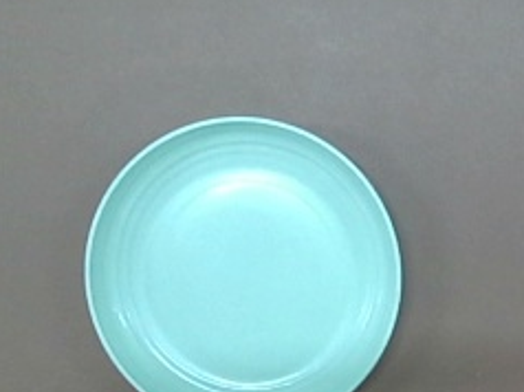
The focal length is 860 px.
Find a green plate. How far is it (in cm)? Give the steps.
Pixel: (243, 276)
Edge pixels: (84, 275), (401, 275)
Size in the image = 401 − 84 = 317 px
Real size ≈ 19.7 cm
Depth = focal length × real size / size in the image = 860 × 19.7 / 317 = 53.4 cm
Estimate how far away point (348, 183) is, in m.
0.529
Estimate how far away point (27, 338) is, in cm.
56.3
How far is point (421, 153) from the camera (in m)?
0.540
